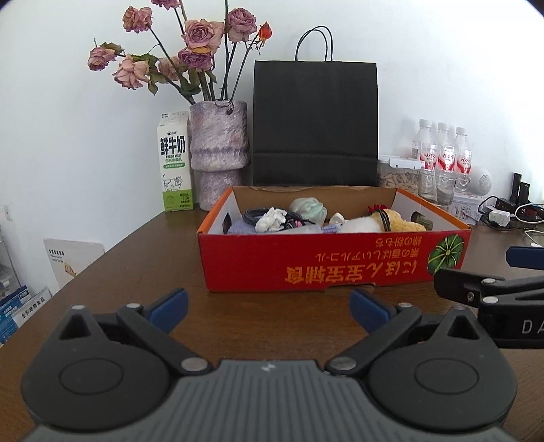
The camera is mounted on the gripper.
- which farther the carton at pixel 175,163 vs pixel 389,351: carton at pixel 175,163
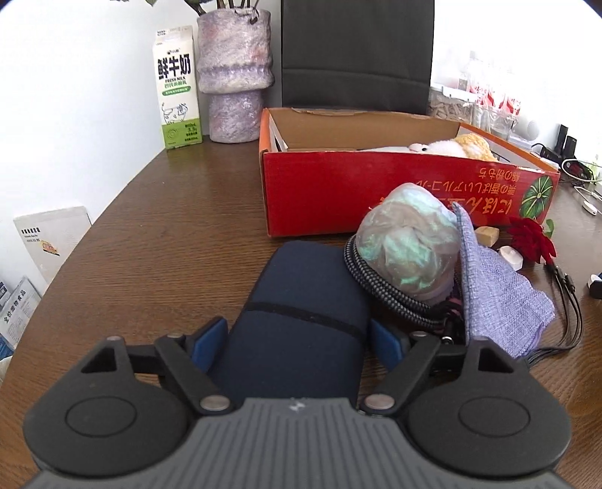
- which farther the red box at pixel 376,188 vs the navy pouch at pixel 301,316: red box
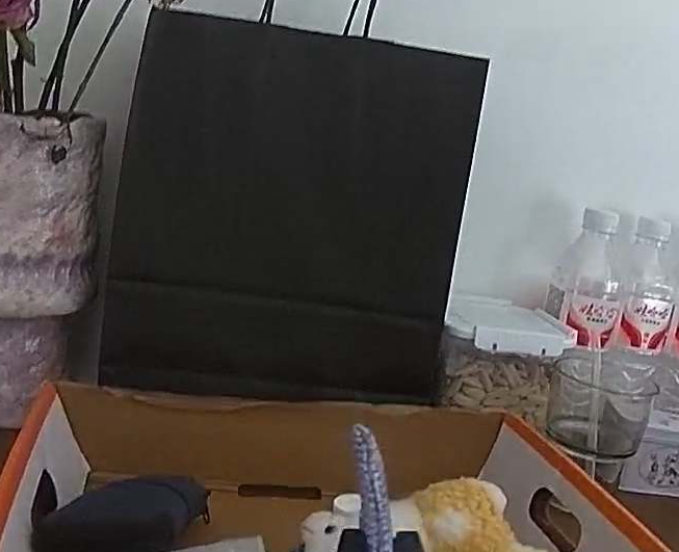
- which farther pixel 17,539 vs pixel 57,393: pixel 57,393
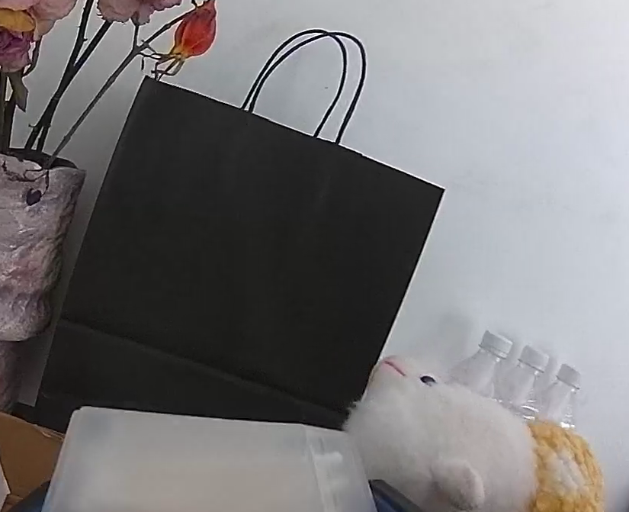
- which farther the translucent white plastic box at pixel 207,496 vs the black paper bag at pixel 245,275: black paper bag
